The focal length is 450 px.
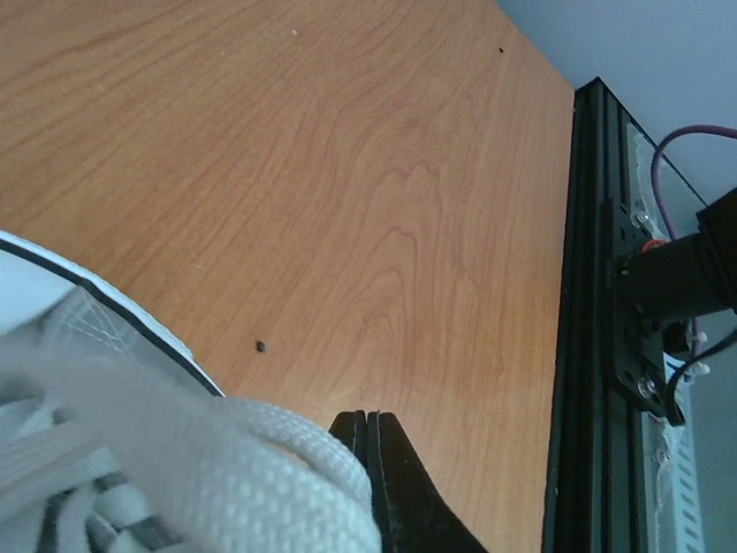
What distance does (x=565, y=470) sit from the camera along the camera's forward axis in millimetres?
275

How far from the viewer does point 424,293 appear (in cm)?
25.1

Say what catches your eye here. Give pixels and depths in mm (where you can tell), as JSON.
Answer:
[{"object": "black frame rail", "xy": [587, 346], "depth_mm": 324}, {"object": "thick white lace", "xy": [230, 455]}]

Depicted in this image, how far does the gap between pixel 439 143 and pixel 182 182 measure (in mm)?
184

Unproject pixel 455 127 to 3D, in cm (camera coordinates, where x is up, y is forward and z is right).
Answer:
(11.2, 33.1, 6.7)

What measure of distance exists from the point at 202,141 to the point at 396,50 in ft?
0.605

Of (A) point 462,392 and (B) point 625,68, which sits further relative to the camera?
(B) point 625,68

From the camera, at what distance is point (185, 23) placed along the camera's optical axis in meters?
0.223

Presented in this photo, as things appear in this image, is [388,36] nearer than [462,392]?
No

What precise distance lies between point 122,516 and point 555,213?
1.194 ft

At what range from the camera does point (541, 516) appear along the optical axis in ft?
0.795

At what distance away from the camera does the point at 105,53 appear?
0.192 m

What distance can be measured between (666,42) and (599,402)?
1.443ft

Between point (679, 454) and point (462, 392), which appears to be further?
point (679, 454)

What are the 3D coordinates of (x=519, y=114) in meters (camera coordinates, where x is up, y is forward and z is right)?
(0.147, 0.400, 0.139)

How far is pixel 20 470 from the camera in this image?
0.085 meters

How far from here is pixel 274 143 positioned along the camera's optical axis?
0.748 feet

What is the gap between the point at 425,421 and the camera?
22.0 cm
